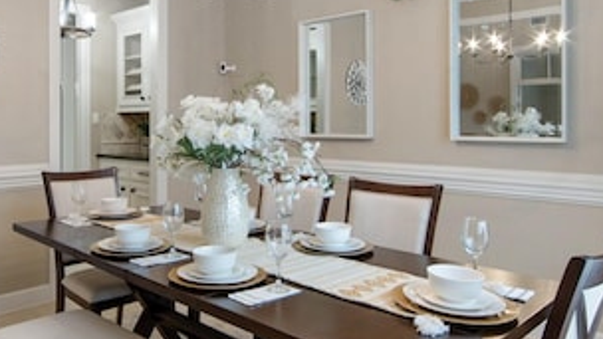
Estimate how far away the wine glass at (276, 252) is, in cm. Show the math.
Edges: (278, 222), (278, 282)
Real span ≈ 18.8 cm
Span in pixels = 282 − 222 = 60 px
Focal length ≈ 530 px
Distance from the camera = focal length × real span ÷ span in pixels = 530 × 18.8 ÷ 60 = 166.1 cm
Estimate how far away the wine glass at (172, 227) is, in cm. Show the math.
Edges: (173, 202), (173, 247)
Real span ≈ 18.0 cm
Span in pixels = 247 − 202 = 45 px
Distance from the camera = focal length × real span ÷ span in pixels = 530 × 18.0 ÷ 45 = 212.0 cm
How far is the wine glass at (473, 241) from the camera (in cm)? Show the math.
Edges: (476, 217), (473, 267)
Real span ≈ 15.1 cm
Span in pixels = √((476 − 473)² + (267 − 217)²) = 50 px
Distance from the camera = focal length × real span ÷ span in pixels = 530 × 15.1 ÷ 50 = 160.1 cm
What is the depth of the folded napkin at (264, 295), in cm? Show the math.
Edges: (228, 296), (300, 289)
Real span ≈ 21.7 cm
Span in pixels = √((300 − 228)² + (296 − 289)²) = 72 px
Distance from the camera = focal length × real span ÷ span in pixels = 530 × 21.7 ÷ 72 = 159.7 cm
